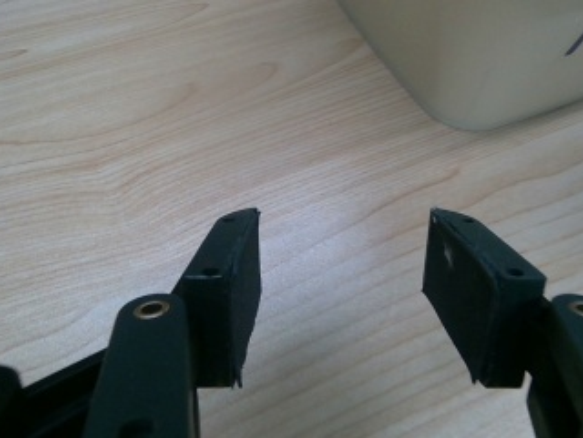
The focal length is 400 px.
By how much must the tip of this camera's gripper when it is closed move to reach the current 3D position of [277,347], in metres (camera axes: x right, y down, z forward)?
(-0.018, 0.037, 0.023)

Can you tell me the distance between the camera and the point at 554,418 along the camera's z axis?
0.061 m

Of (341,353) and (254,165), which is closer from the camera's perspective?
(341,353)

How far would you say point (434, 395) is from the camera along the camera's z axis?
128 mm

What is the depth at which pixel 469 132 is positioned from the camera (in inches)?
7.14

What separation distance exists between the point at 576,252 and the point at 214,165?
15.2 cm

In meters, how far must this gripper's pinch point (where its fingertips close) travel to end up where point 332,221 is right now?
0.047

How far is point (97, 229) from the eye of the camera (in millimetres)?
159

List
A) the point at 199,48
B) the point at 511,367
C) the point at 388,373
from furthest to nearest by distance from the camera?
the point at 199,48 > the point at 388,373 > the point at 511,367

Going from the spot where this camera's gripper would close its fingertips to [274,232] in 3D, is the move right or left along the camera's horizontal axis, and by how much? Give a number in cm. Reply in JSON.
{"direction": "left", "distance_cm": 2.0}

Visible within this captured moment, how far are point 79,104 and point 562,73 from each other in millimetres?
217

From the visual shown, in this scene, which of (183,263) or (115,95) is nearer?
(183,263)

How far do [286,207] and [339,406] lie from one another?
76mm

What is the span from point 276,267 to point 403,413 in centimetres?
6.6

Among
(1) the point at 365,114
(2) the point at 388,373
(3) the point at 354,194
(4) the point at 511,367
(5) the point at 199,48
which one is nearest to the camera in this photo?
(4) the point at 511,367

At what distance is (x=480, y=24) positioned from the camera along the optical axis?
14.0cm

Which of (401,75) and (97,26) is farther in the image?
(97,26)

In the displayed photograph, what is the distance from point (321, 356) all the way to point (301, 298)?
2.2cm

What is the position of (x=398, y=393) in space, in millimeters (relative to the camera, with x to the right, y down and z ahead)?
(35, 57, 128)

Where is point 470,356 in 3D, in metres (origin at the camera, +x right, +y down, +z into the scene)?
(0.037, 0.028, 0.079)

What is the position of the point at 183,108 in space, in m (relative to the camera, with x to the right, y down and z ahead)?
(-0.051, -0.052, 0.189)

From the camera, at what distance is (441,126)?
183 millimetres

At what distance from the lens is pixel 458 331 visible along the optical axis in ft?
0.277

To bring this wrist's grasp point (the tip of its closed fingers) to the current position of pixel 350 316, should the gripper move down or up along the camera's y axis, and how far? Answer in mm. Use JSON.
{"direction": "down", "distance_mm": 27}

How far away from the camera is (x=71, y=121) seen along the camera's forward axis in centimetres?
18.6

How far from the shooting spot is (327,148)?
17.7 cm

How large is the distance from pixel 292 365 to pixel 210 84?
0.454 ft
